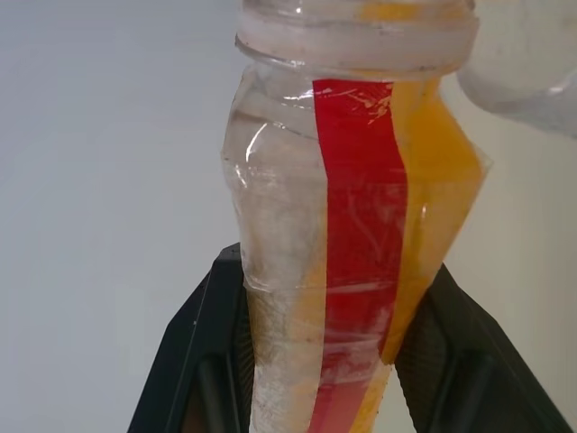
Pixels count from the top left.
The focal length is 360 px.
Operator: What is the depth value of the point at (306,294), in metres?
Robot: ~0.064 metres
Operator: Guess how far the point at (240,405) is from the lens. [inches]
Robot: ~2.7 inches
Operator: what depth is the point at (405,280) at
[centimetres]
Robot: ~6.2 centimetres
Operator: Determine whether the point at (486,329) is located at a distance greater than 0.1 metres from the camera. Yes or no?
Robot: no
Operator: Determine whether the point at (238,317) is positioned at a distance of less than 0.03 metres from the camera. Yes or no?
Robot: no
